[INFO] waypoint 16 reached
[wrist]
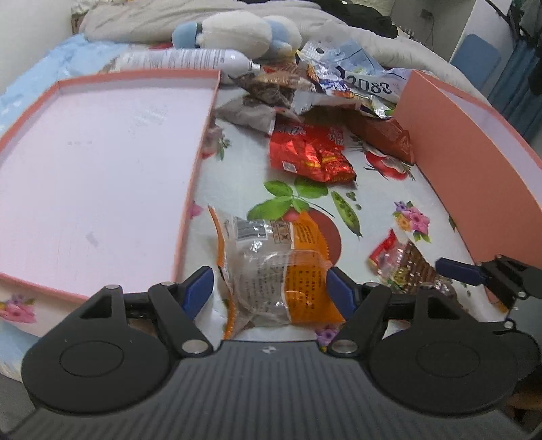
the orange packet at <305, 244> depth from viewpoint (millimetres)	156
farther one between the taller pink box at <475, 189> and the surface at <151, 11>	surface at <151, 11>
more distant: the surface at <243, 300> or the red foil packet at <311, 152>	red foil packet at <311, 152>
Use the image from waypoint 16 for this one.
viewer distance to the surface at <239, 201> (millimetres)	238
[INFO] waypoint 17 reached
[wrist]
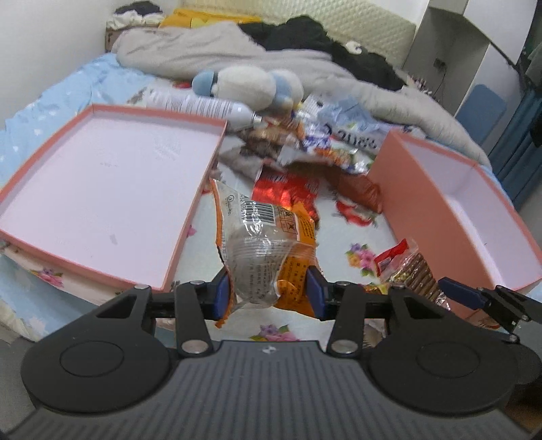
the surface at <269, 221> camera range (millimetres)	156
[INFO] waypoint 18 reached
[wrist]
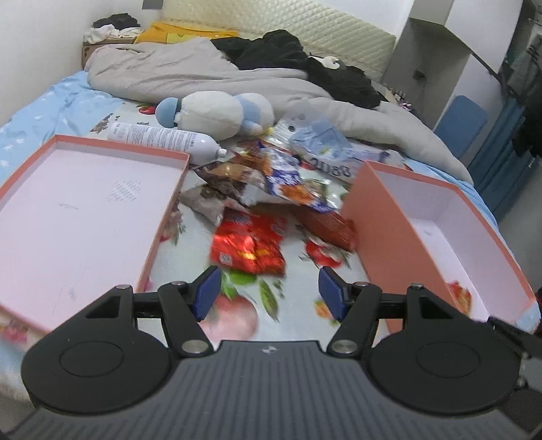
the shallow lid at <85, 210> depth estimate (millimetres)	309
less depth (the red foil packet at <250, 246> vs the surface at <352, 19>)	red foil packet at <250, 246>
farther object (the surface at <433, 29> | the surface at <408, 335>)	surface at <433, 29>
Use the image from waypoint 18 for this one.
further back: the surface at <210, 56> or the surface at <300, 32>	surface at <300, 32>
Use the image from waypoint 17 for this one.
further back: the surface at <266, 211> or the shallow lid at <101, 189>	shallow lid at <101, 189>
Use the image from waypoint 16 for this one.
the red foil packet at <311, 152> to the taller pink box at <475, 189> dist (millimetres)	216
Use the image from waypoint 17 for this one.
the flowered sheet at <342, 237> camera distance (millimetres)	364
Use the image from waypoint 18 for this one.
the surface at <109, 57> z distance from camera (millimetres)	701
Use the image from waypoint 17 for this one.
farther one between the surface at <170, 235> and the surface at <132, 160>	surface at <132, 160>
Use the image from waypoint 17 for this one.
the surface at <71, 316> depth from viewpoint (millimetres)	188
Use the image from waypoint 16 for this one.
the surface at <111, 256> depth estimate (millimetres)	177
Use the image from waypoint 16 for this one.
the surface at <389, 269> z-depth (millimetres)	212
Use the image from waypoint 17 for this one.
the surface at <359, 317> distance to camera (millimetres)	76
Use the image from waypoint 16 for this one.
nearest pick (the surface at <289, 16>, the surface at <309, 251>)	surface at <309, 251>
